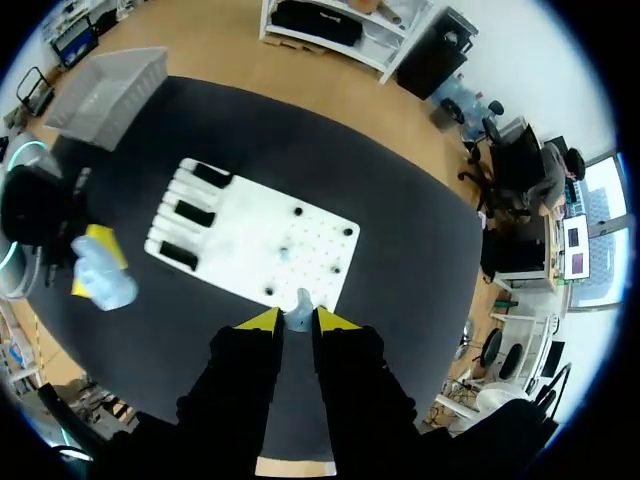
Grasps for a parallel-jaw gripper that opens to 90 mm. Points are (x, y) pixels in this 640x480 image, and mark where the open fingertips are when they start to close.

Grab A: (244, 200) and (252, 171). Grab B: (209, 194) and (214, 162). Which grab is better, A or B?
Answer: B

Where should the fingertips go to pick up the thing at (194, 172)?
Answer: [[208, 193], [218, 164]]

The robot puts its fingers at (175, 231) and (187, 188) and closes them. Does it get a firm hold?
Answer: Yes

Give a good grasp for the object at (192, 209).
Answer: [[191, 229], [201, 201]]

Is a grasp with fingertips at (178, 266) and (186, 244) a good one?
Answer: Yes

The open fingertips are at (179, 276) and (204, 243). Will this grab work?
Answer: Yes

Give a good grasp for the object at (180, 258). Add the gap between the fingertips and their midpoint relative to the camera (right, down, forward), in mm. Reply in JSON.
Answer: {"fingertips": [[177, 269], [188, 242]], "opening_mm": 42, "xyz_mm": [-171, 31, 257]}

